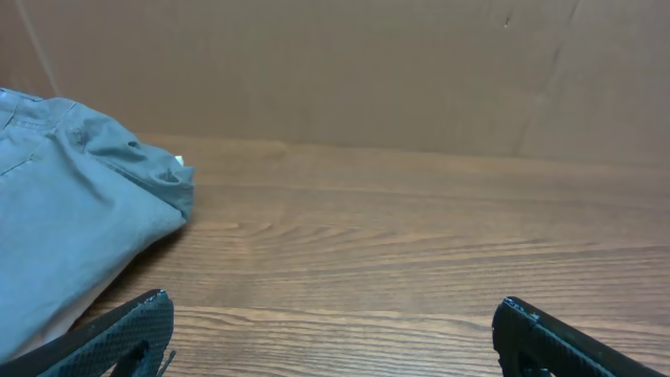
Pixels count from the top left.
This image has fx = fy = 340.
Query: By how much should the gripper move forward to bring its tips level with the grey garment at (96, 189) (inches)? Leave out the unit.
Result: 7.5
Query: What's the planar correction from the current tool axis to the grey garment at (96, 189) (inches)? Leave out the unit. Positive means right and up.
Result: -8.1, -2.2
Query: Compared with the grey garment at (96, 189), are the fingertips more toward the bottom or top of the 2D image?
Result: bottom
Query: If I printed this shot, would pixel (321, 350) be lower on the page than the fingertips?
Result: yes
